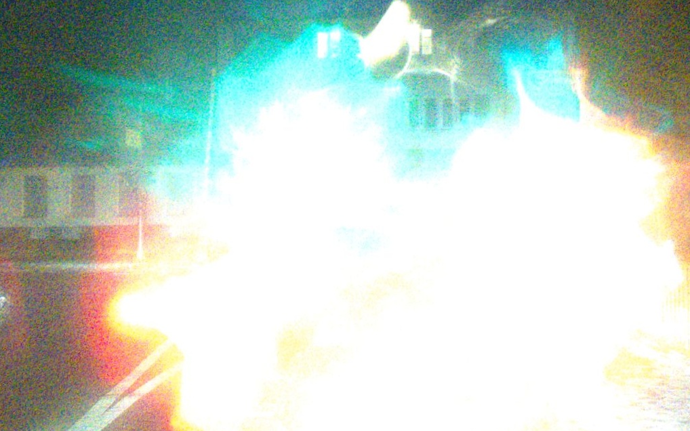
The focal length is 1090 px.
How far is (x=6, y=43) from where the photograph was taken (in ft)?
214

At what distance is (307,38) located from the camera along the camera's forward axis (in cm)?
4993

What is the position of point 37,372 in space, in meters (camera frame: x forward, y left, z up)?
(11.33, 3.18, -1.54)

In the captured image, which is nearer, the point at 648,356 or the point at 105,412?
the point at 105,412

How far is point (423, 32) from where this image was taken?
161 feet

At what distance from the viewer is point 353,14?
4953cm

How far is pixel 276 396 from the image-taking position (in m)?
4.82

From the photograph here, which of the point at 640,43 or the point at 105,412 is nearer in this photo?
the point at 105,412

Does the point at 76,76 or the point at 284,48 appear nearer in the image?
the point at 284,48

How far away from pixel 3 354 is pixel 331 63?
125 ft

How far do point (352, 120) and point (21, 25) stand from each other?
2659cm

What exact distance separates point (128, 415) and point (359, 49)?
42.0m

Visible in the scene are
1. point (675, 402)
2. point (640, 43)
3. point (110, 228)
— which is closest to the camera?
point (675, 402)

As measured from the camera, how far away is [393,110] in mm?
49144

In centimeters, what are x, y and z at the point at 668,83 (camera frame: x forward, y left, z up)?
(1262, -374, 145)

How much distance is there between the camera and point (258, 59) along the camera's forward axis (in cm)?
5043

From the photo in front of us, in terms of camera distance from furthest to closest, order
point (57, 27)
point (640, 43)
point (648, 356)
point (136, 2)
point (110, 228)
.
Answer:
point (136, 2), point (57, 27), point (110, 228), point (640, 43), point (648, 356)

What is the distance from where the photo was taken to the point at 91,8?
69.1 meters

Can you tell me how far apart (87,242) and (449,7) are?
18.9 meters

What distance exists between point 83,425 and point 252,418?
364 cm

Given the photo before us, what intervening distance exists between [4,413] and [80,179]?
140ft

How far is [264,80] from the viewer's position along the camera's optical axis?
50344 millimetres

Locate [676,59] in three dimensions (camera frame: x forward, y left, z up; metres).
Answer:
(12.43, -3.77, 1.69)
